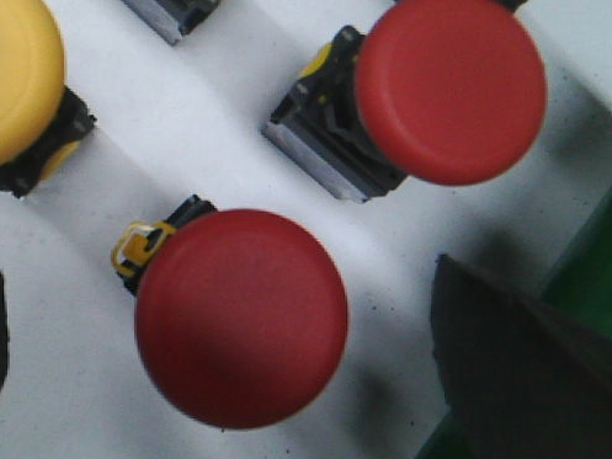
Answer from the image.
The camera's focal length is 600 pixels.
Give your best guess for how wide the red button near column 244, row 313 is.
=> 1.5 inches
